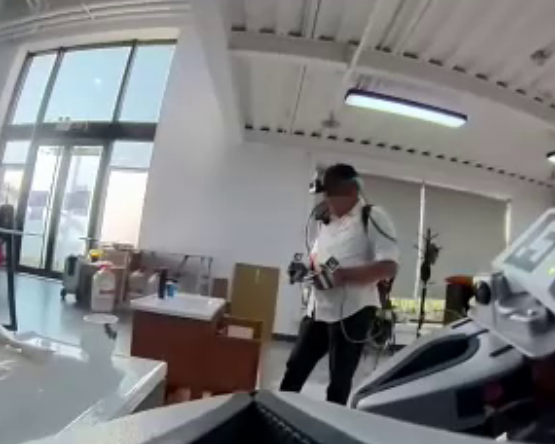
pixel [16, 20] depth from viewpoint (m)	3.77
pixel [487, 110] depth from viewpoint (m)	2.91
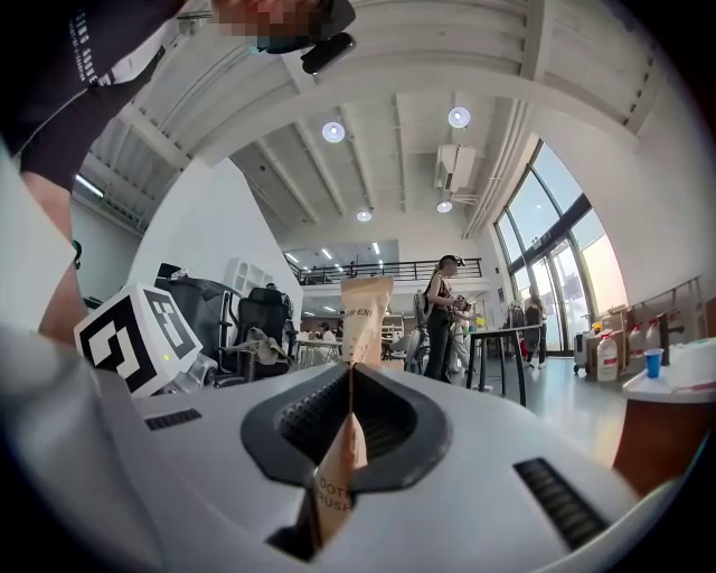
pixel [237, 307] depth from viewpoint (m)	1.51
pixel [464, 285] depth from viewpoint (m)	5.32
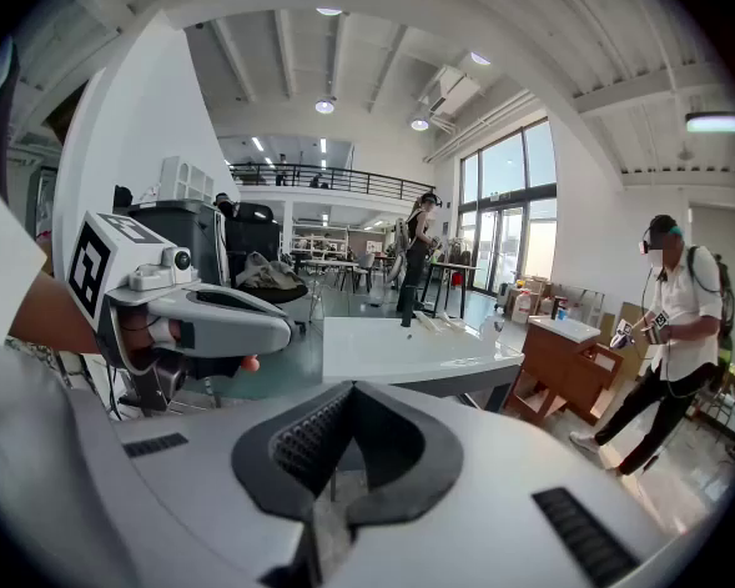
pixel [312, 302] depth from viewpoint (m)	2.52
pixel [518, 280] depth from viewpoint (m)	3.64
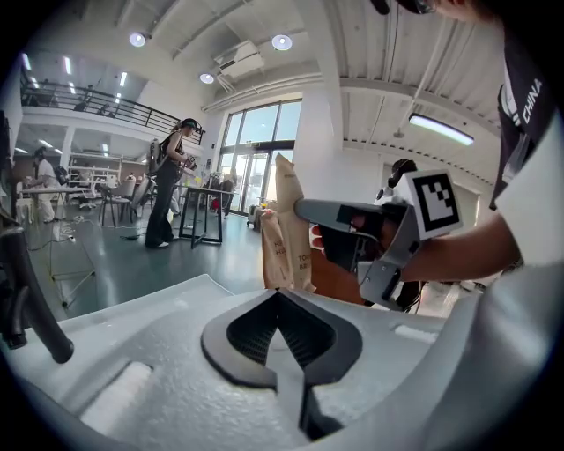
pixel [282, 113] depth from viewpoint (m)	3.88
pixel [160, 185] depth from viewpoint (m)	1.13
